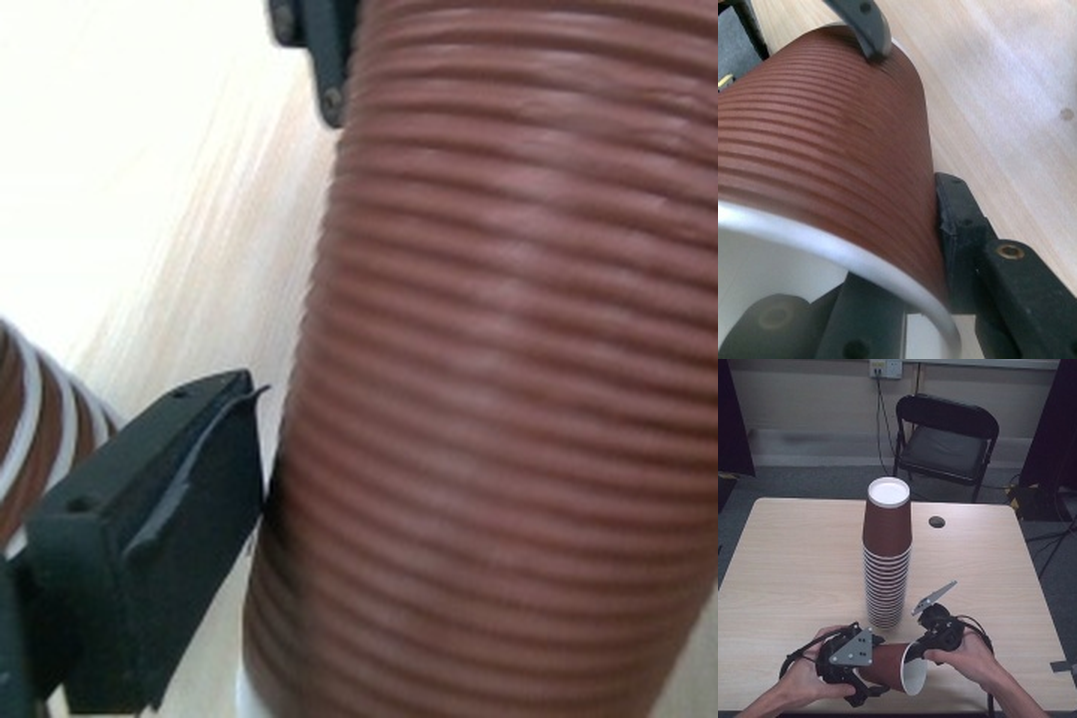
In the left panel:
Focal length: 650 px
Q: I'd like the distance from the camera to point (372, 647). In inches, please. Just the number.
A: 3.5
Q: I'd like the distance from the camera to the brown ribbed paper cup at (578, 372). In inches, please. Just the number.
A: 2.4
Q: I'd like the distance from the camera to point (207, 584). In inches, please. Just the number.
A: 3.3
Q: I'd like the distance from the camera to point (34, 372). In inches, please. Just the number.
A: 7.0
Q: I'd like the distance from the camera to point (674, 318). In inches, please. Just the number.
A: 2.4
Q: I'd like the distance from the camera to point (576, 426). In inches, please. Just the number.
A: 2.5
